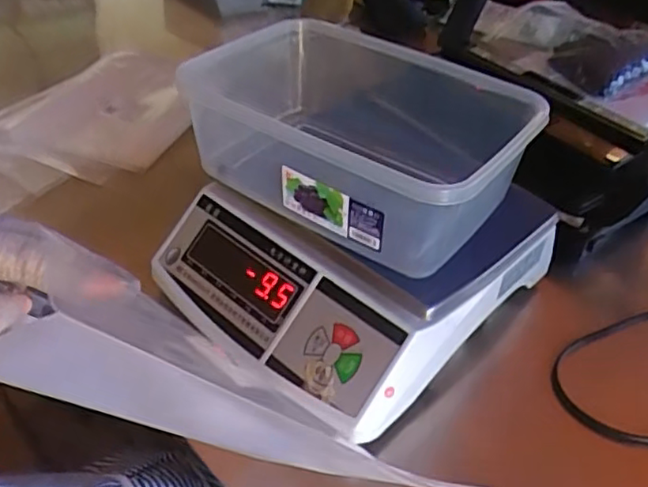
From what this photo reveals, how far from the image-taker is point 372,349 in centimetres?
47.9

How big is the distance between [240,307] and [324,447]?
25.5 cm

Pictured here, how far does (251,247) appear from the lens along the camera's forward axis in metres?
0.550

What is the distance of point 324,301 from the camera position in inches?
19.99

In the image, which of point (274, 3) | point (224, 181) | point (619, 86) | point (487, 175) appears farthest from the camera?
point (274, 3)

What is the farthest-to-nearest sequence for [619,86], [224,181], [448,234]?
[619,86]
[224,181]
[448,234]

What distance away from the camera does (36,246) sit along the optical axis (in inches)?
12.09

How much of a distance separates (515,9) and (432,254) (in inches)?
33.21

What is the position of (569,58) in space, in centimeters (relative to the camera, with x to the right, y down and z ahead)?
(39.0, -29.4, 99.8)

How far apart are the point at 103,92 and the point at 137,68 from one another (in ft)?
0.235

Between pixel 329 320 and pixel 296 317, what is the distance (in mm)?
31

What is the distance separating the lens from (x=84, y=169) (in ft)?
2.408

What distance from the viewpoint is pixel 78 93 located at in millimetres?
852

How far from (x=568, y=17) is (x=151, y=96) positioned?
767 millimetres

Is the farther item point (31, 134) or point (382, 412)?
point (31, 134)

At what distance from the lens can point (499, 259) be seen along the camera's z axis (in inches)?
19.82

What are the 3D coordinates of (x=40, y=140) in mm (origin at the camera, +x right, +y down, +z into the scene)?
(-348, -127, 770)

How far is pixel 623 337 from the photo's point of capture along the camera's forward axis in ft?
1.940

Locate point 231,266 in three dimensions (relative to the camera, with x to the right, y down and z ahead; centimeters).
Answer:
(-8.1, 2.0, 55.4)

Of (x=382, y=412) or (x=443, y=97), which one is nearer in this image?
(x=382, y=412)

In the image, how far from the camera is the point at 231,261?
556 mm

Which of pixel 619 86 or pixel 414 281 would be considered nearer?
pixel 414 281

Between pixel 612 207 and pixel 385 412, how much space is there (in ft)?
1.266
